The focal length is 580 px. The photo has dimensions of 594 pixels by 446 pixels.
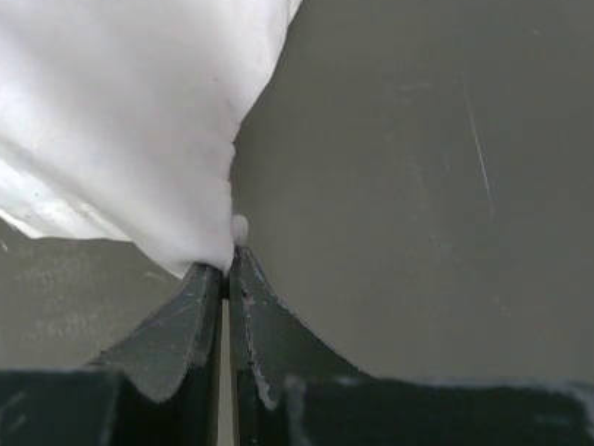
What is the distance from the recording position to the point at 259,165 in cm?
25.4

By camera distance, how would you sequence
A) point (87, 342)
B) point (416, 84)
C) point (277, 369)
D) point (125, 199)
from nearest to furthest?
point (277, 369) < point (125, 199) < point (416, 84) < point (87, 342)

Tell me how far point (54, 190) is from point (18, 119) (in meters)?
0.03

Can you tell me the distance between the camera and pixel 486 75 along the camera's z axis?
0.24 m

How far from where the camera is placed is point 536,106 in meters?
0.24

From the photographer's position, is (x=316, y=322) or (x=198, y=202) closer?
(x=198, y=202)

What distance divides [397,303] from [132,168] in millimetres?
140

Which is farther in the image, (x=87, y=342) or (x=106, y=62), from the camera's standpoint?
(x=87, y=342)

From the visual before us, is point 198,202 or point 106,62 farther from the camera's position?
point 106,62

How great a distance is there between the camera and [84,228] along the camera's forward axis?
0.703 feet

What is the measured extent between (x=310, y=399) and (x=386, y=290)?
225mm

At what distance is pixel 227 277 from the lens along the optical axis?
122mm

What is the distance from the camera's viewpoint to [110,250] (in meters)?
0.26

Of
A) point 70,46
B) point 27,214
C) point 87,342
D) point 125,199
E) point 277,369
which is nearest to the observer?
point 277,369

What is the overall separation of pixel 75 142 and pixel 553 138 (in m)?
0.19

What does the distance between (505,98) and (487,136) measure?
0.056 feet

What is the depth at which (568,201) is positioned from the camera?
24.6cm

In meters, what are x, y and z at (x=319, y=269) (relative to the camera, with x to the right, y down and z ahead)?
(0.009, 0.020, 0.257)

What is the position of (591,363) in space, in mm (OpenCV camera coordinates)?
(121, 58, 253)

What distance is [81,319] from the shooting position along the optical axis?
0.27 m

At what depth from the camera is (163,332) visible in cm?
9.0

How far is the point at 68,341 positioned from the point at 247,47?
0.531 ft

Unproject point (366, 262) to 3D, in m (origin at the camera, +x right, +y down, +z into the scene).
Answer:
(0.030, 0.017, 0.255)
